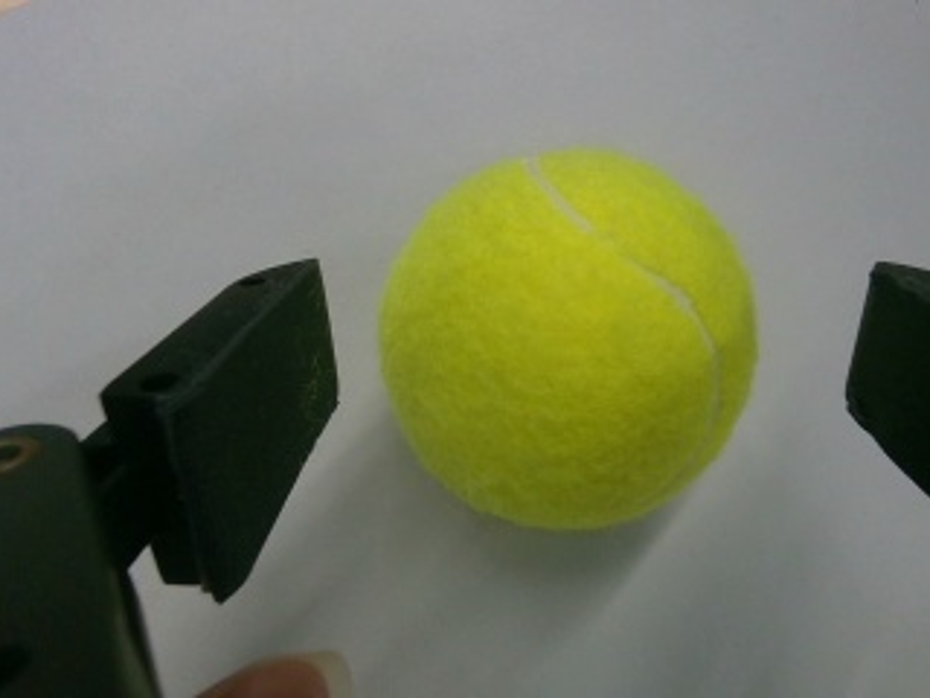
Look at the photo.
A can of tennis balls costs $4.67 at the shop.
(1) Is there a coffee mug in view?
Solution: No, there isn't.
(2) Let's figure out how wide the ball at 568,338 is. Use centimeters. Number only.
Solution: 6.0
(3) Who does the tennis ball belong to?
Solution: Can't tell from the photo.
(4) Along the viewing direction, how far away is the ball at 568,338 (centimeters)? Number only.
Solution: 8.5
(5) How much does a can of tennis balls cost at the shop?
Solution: $4.67
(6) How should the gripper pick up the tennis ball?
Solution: Center the jaws around the ball and close them gently so it doesn't roll away.
